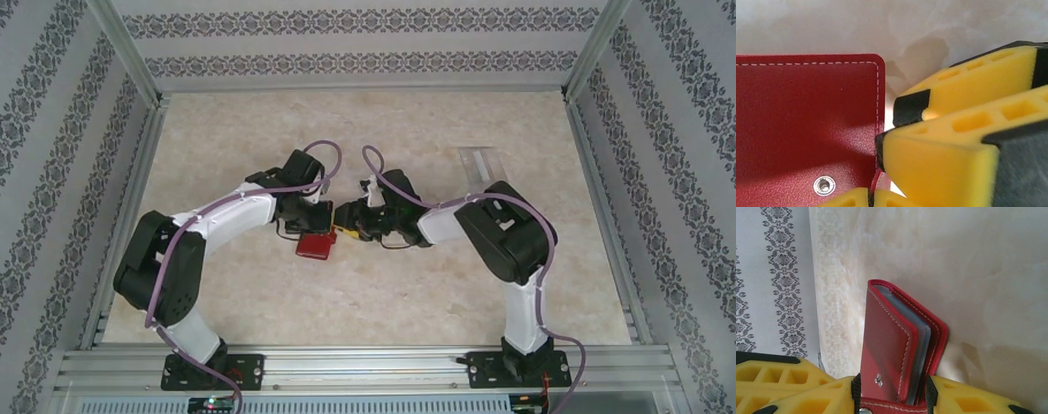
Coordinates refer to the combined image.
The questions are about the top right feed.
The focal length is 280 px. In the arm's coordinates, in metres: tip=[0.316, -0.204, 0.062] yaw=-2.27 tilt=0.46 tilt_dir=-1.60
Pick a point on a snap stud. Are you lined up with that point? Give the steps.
Snap stud: at (824, 185)
Spot straight below the gripper: (849, 173)
Gap right in the picture: about -0.011 m
Gap up in the picture: about -0.004 m
Picture right, in the arm's axes = (cos(yaw), sin(yaw)) = (cos(-2.27), sin(-2.27)) = (-0.644, -0.765)
Picture up, in the arm's axes = (-sin(yaw), cos(yaw)) = (0.765, -0.644)
Move = gap right * picture right + gap up * picture up = -0.011 * (-0.644, -0.765) + (-0.004) * (0.765, -0.644) = (0.004, 0.011) m
Target = tip + move = (0.316, -0.204) + (0.004, 0.011) = (0.320, -0.193) m
Distance to move = sqrt(0.004^2 + 0.011^2) = 0.012 m
Lined up (within 0.02 m)? 0.012 < 0.02, so yes
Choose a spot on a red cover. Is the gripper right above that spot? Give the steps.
Red cover: at (774, 128)
Spot straight below the gripper: (849, 173)
Gap right in the picture: about -0.029 m
Gap up in the picture: about 0.022 m
Picture right, in the arm's axes = (cos(yaw), sin(yaw)) = (cos(-2.27), sin(-2.27)) = (-0.644, -0.765)
Picture up, in the arm's axes = (-sin(yaw), cos(yaw)) = (0.765, -0.644)
Move = gap right * picture right + gap up * picture up = -0.029 * (-0.644, -0.765) + 0.022 * (0.765, -0.644) = (0.036, 0.008) m
Target = tip + move = (0.316, -0.204) + (0.036, 0.008) = (0.352, -0.196) m
Distance to move = sqrt(0.036^2 + 0.008^2) = 0.037 m
Lined up (within 0.02 m)? 0.037 >= 0.02, so no
